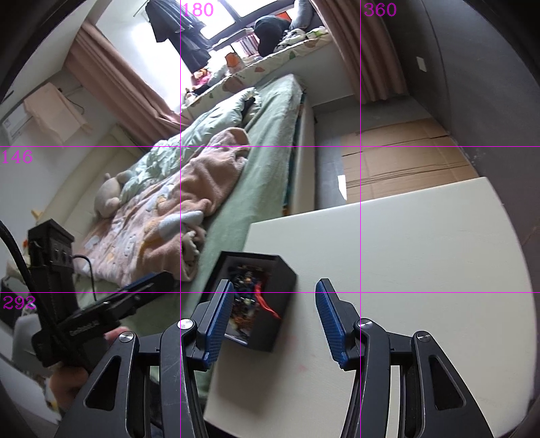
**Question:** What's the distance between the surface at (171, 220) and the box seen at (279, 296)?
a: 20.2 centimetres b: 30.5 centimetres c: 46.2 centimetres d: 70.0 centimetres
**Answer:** b: 30.5 centimetres

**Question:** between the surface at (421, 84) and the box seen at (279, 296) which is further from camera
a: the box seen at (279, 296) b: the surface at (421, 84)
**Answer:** b: the surface at (421, 84)

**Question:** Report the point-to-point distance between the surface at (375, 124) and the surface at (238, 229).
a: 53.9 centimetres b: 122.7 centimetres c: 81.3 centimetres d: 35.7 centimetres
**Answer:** b: 122.7 centimetres

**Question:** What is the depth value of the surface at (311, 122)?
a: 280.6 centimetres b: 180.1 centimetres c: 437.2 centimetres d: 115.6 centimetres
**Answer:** d: 115.6 centimetres

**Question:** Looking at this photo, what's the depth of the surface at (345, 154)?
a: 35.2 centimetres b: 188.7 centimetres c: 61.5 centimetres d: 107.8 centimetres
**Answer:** d: 107.8 centimetres

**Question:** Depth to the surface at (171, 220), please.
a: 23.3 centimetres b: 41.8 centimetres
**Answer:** b: 41.8 centimetres

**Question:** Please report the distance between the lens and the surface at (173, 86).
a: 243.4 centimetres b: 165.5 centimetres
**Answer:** b: 165.5 centimetres

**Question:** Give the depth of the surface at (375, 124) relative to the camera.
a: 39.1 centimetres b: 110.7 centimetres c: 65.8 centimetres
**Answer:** b: 110.7 centimetres

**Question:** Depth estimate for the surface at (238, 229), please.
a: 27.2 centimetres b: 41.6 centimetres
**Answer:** b: 41.6 centimetres

